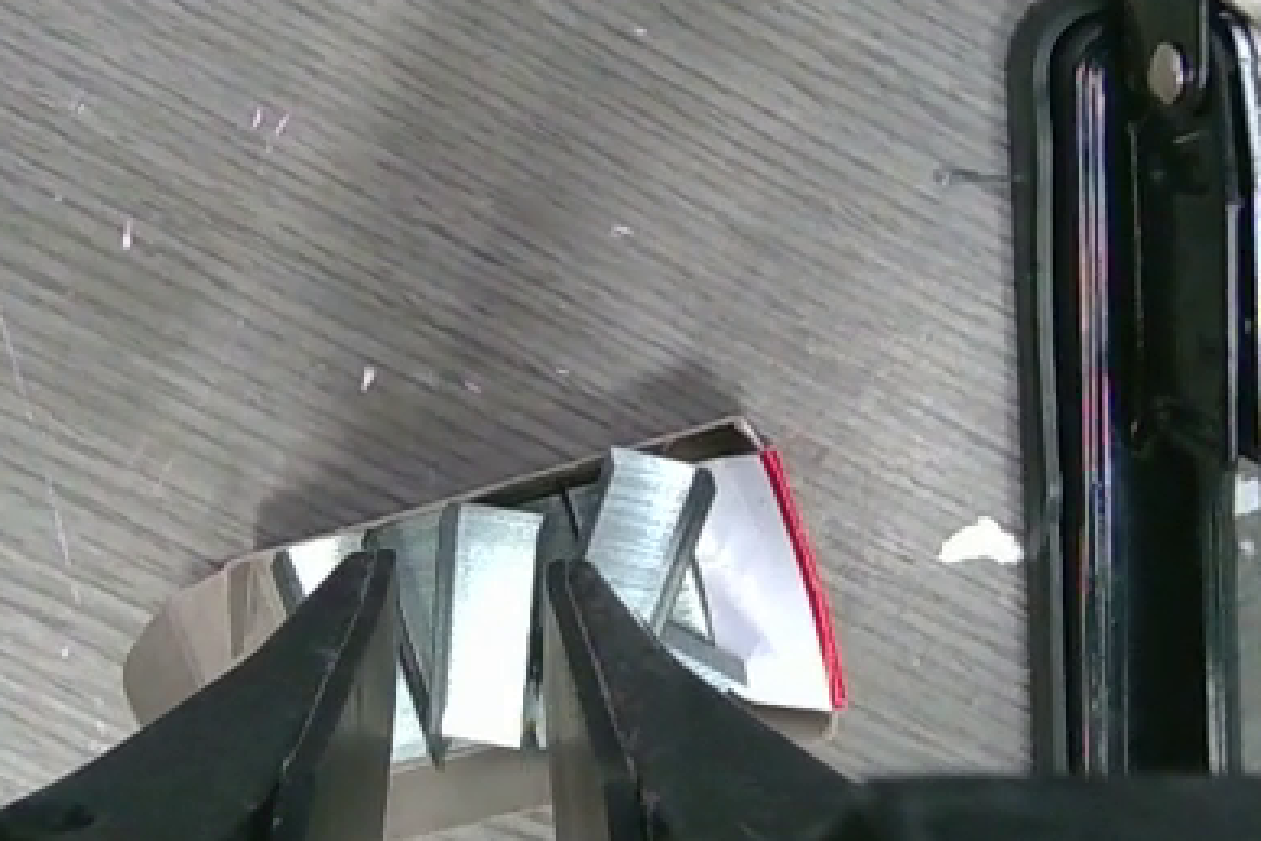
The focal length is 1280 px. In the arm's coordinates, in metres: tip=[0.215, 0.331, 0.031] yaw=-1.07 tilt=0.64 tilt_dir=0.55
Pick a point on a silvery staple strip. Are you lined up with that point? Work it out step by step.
Silvery staple strip: pixel (485, 540)
Spot straight below the gripper: (473, 552)
Gap right in the image ≈ 0.001 m
Gap up in the image ≈ 0.003 m
Image right, in the arm's axes = (cos(yaw), sin(yaw)) = (cos(-1.07), sin(-1.07)) = (0.480, -0.877)
Image up, in the arm's axes = (-sin(yaw), cos(yaw)) = (0.877, 0.480)
Move = gap right × image right + gap up × image up = 0.001 × (0.480, -0.877) + 0.003 × (0.877, 0.480) = (0.003, 0.001) m
New position = tip + move = (0.215, 0.331) + (0.003, 0.001) = (0.218, 0.332) m
Distance to move = √(0.003² + 0.001²) = 0.003 m
Lined up (within 0.02 m)? 0.003 < 0.02, so yes
